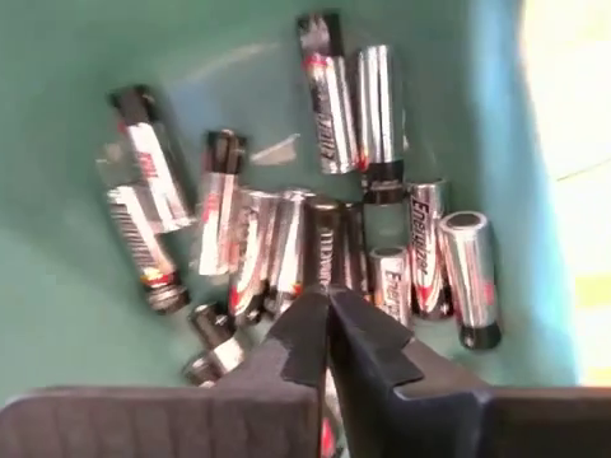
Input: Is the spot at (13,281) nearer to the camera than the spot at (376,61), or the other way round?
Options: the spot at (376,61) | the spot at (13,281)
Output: the spot at (376,61)
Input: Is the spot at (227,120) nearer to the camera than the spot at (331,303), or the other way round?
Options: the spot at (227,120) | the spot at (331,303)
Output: the spot at (331,303)
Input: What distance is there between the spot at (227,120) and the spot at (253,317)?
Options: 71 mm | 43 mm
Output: 71 mm
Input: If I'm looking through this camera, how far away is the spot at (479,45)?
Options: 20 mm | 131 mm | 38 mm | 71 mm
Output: 131 mm
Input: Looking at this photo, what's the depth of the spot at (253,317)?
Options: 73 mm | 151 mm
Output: 151 mm
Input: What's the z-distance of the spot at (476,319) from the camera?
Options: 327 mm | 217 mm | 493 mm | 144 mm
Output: 144 mm
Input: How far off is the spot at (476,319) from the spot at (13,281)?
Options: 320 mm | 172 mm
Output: 172 mm
